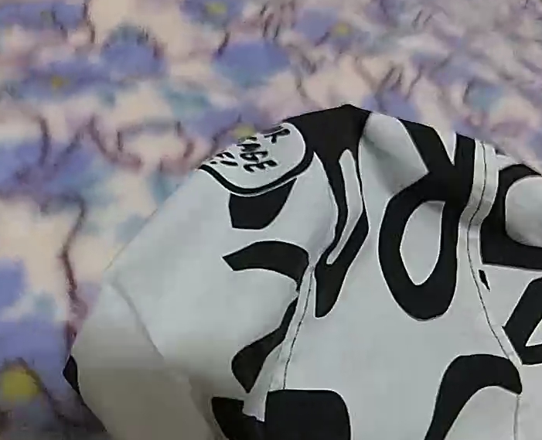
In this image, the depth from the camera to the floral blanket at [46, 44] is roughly 23.3 cm.
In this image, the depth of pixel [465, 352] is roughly 15.0 cm.
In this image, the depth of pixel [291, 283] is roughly 12.7 cm.
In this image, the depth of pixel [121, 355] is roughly 9.2 cm.
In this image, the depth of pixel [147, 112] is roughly 21.4 cm.
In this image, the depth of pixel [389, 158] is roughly 16.4 cm.
